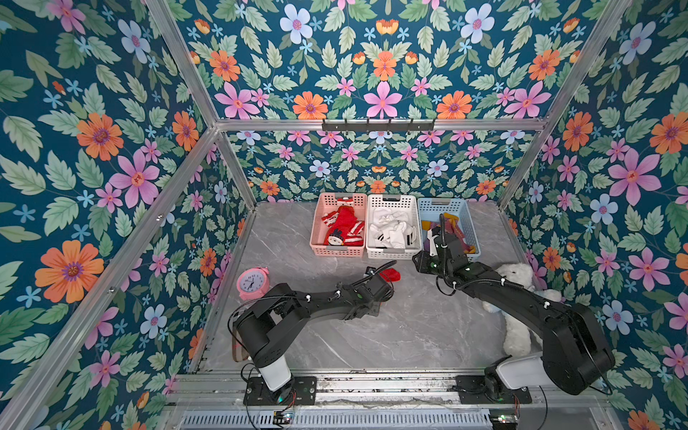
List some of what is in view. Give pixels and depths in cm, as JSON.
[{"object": "maroon sock yellow toe", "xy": [451, 221], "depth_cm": 107.2}, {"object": "white sock", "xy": [391, 228], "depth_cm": 105.1}, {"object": "white teddy bear", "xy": [519, 337], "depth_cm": 79.2}, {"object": "pink plastic basket", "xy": [338, 230], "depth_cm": 106.0}, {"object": "black hook rail", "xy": [412, 125], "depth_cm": 91.9}, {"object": "white plastic basket", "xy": [393, 222], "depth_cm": 108.9}]
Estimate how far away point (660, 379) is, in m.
0.607
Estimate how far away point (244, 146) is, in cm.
103.4
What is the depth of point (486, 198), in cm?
125.0
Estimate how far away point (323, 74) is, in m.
0.829
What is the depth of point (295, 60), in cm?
79.6
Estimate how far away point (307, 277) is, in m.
0.988
